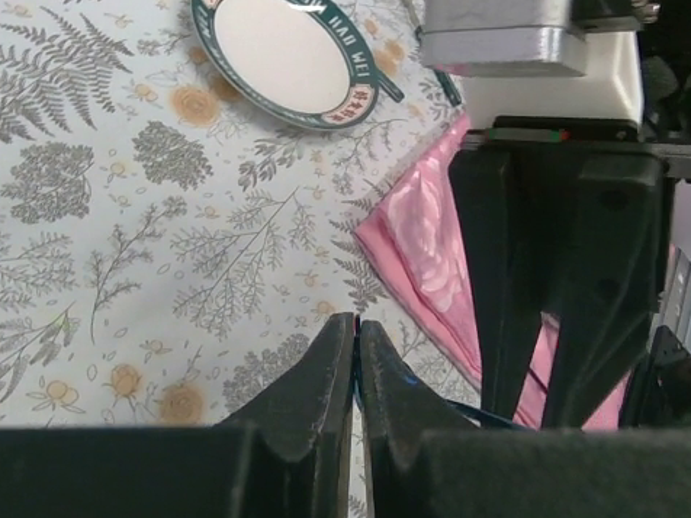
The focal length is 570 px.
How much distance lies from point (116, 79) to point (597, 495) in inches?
19.14

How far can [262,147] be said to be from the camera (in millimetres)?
502

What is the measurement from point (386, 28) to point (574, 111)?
0.560 m

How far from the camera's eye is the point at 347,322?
0.452 ft

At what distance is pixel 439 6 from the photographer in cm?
16.1

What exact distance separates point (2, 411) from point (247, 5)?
42.1cm

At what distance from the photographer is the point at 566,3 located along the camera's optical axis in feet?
0.478

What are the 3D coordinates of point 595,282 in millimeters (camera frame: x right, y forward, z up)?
(85, 190, -8)

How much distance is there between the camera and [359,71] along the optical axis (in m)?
0.600

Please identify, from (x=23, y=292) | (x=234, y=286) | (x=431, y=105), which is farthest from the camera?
(x=431, y=105)

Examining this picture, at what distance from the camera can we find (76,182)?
39.5cm

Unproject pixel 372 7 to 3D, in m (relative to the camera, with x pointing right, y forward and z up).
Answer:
(0.033, 0.696, 0.308)

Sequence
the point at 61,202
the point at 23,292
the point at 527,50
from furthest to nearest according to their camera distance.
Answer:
the point at 61,202 → the point at 23,292 → the point at 527,50

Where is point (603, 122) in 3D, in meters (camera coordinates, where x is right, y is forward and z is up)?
(0.084, 0.183, 0.045)

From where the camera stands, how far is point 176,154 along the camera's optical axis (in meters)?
0.449

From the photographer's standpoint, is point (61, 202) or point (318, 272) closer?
point (61, 202)

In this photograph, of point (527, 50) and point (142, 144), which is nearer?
point (527, 50)

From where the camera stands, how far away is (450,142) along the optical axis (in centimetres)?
60.6

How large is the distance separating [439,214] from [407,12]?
1.064 feet

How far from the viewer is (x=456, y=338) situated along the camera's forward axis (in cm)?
51.8

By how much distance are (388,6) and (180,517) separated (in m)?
0.767

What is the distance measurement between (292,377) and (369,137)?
51.1cm

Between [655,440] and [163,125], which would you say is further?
[163,125]
